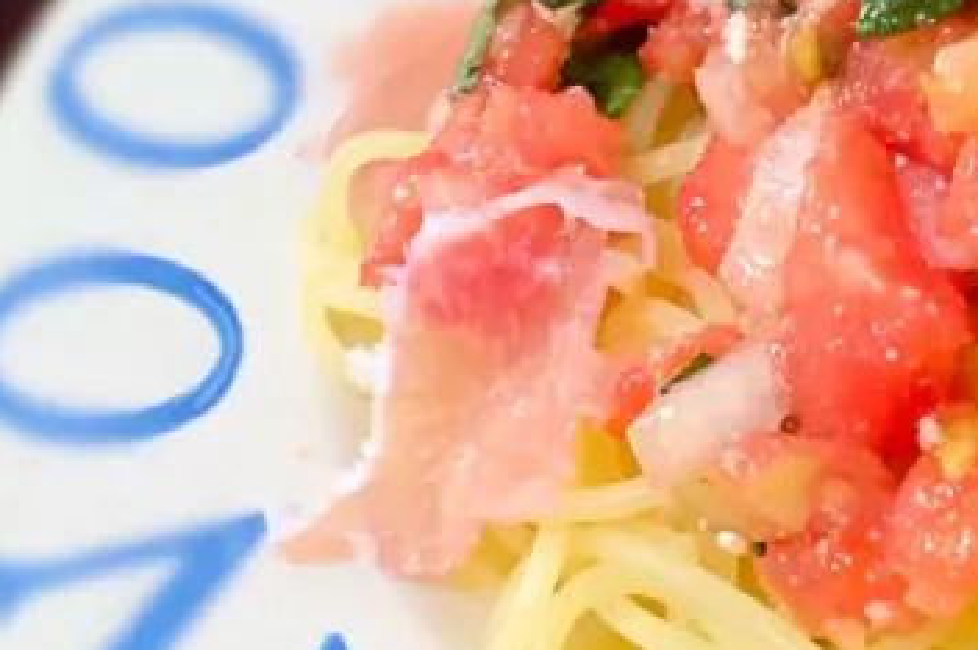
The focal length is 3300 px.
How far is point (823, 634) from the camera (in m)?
0.297
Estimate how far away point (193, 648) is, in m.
0.295
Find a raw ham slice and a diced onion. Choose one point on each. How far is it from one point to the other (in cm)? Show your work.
Raw ham slice: at (482, 376), depth ≈ 31.4 cm
Diced onion: at (709, 415), depth ≈ 29.5 cm
Difference across the image ≈ 2.1 cm
Depth difference = 31.4 − 29.5 = 1.9 cm
Total distance = √(difference across the image² + depth difference²) = √(2.1² + 1.9²) = 2.8 cm
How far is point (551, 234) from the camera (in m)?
0.314
